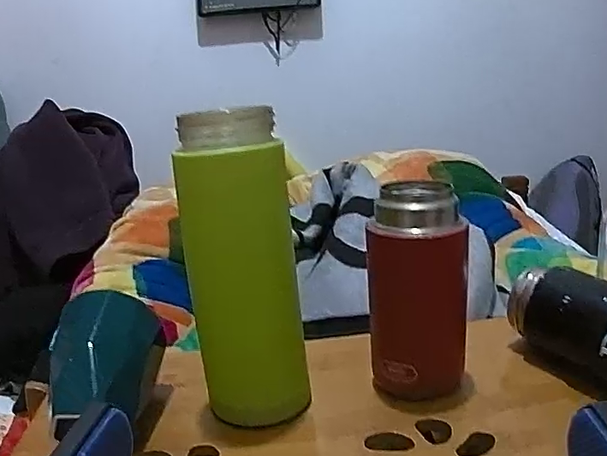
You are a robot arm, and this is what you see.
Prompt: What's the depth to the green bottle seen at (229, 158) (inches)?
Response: 9.8 in

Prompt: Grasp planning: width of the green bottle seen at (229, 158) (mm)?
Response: 59 mm

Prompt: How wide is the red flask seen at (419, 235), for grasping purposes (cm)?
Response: 5.6 cm

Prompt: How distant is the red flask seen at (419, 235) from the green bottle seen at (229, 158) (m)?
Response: 0.107 m

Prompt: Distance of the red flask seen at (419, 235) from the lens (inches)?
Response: 11.0 in

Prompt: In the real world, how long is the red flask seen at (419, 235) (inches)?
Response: 5.1 in

